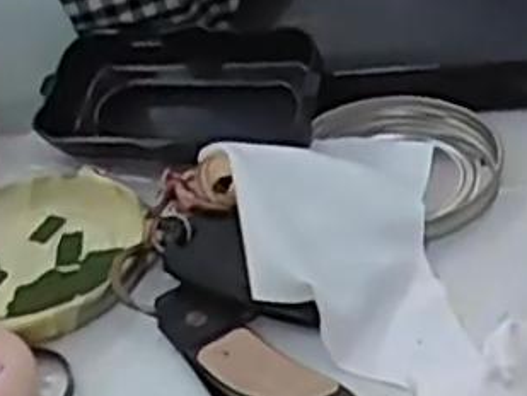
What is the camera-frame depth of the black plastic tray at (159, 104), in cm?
40.3
